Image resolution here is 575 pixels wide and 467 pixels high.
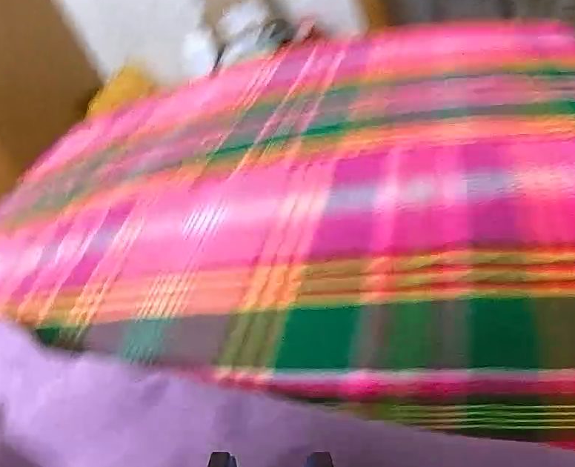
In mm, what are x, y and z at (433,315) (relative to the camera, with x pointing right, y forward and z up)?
(61, 181, -32)

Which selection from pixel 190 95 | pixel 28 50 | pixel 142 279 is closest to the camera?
pixel 142 279

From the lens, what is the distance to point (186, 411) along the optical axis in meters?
0.163

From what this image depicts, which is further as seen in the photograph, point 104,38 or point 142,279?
point 104,38

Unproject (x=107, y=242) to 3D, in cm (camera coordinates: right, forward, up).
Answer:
(-13.9, 33.7, -0.3)

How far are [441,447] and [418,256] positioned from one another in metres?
0.106

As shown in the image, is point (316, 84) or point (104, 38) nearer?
point (316, 84)

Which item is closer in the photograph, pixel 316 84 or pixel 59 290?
pixel 59 290

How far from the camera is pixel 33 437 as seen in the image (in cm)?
18.7

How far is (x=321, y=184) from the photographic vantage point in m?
0.287

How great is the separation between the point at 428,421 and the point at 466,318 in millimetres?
49

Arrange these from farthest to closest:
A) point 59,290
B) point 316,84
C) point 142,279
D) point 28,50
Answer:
point 28,50
point 316,84
point 59,290
point 142,279

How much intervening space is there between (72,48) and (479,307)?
1.711m

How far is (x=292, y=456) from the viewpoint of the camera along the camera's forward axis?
0.134 m

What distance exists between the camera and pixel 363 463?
123 mm

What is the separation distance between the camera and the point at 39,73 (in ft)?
4.309

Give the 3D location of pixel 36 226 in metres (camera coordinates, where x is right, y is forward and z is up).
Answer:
(-0.265, 0.439, 0.020)

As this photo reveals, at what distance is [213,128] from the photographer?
439mm

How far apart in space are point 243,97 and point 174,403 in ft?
1.252

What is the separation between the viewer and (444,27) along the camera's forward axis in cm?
48.9

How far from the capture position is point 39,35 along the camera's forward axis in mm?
1315

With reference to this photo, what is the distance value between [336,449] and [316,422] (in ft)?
0.039

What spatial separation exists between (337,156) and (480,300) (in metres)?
0.159
